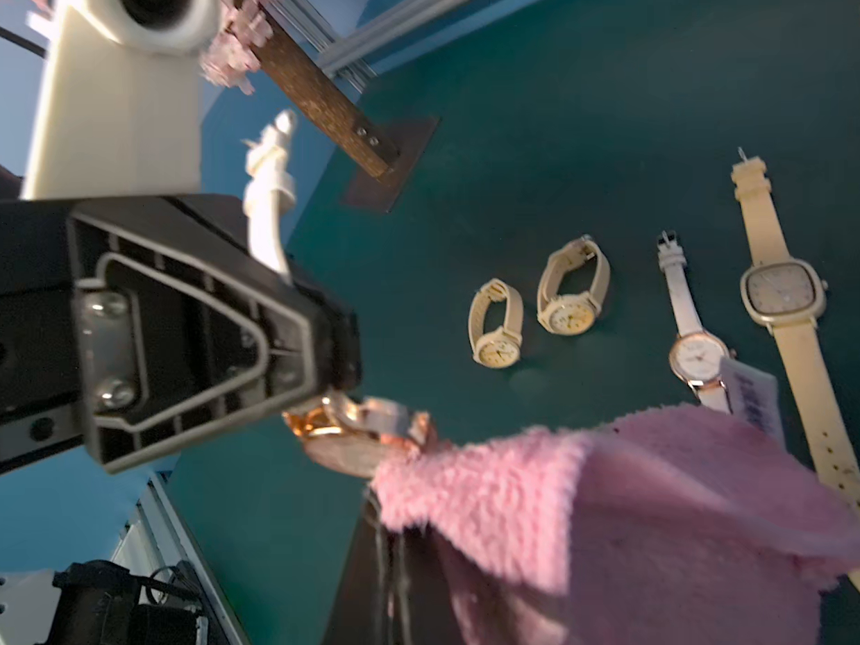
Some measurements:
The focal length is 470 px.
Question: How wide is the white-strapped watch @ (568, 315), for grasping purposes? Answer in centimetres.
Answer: 5.0

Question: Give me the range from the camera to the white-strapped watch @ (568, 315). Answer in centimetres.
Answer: 32.7

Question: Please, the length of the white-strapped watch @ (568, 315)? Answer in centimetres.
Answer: 7.6

